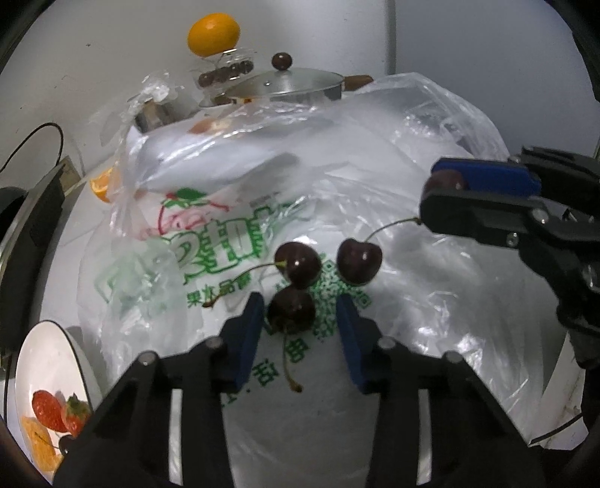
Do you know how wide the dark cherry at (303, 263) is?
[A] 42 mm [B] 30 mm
[B] 30 mm
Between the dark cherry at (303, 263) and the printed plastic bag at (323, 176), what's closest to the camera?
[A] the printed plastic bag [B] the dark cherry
[B] the dark cherry
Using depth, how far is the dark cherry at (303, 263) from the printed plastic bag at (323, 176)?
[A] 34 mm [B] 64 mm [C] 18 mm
[B] 64 mm
